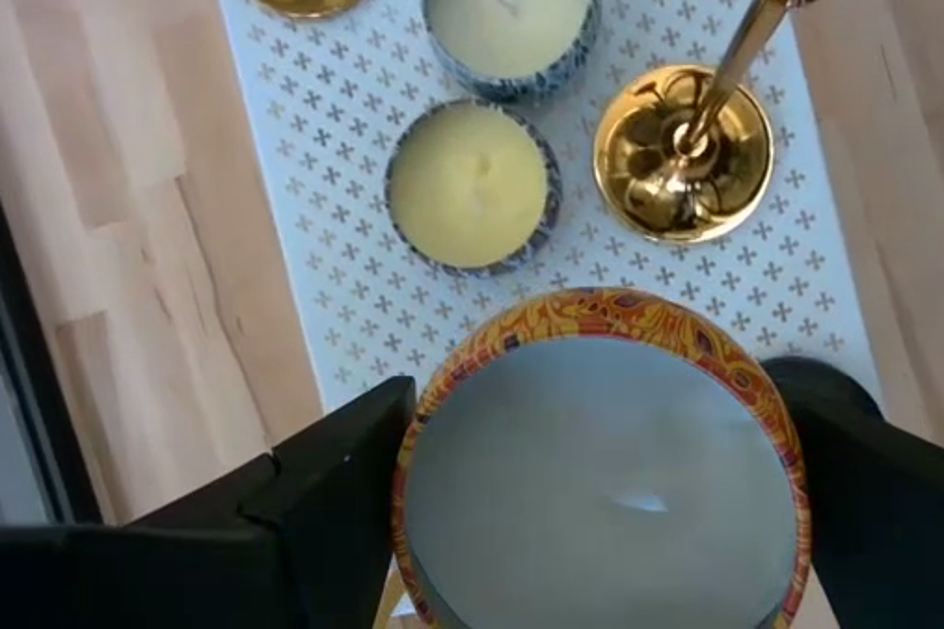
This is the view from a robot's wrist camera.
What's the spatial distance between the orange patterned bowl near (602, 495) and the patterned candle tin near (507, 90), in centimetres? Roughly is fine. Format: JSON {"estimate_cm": 15}
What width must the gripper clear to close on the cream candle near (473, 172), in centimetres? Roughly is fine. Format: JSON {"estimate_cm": 6}
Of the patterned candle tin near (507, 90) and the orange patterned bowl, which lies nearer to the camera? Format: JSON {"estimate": "orange patterned bowl"}
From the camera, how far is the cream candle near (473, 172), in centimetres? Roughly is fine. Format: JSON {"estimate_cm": 21}
